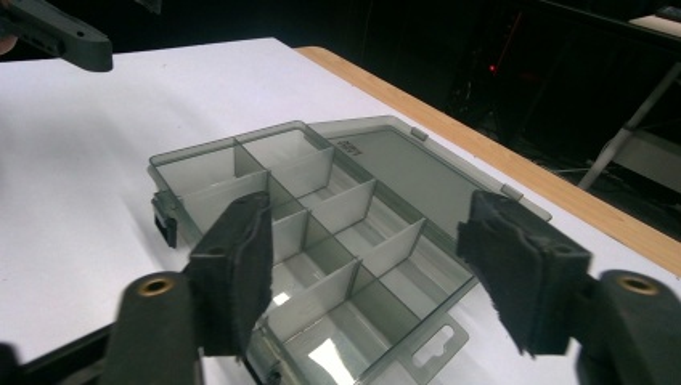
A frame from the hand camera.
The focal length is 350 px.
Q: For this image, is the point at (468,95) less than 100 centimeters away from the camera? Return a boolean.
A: False
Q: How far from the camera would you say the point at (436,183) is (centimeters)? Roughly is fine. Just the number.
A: 33
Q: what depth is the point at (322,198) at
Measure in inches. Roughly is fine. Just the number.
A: 12
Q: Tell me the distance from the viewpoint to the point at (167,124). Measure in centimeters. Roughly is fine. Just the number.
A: 35
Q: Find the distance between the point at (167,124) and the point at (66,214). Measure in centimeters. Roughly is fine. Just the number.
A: 13
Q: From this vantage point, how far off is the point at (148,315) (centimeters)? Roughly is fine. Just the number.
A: 6
